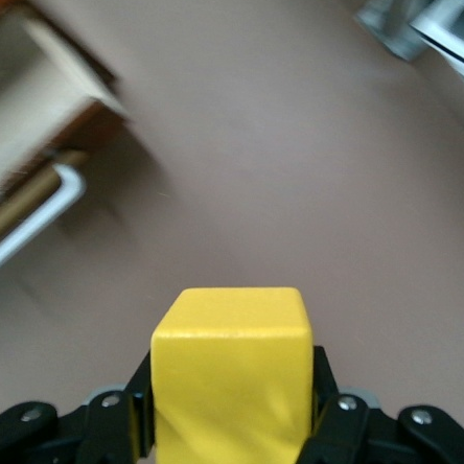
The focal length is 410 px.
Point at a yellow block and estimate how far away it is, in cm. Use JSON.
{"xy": [231, 348], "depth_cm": 13.1}
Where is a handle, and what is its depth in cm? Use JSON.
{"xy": [71, 189], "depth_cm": 46.7}
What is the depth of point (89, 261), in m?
0.590
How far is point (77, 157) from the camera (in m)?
0.493
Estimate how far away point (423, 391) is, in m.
0.555
